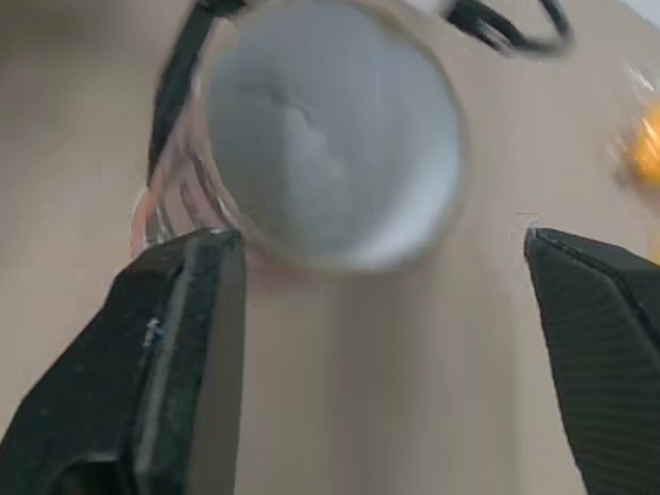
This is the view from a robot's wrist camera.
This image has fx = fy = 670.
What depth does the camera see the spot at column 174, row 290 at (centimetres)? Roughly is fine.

around 7 centimetres

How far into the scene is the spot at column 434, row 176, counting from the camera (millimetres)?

around 177 millimetres

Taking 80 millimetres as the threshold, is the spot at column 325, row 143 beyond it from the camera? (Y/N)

Y

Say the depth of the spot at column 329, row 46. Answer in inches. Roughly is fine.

around 7 inches

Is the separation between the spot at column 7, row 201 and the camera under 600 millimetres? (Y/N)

Y

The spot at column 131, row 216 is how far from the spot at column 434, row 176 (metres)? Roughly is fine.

around 0.14 metres

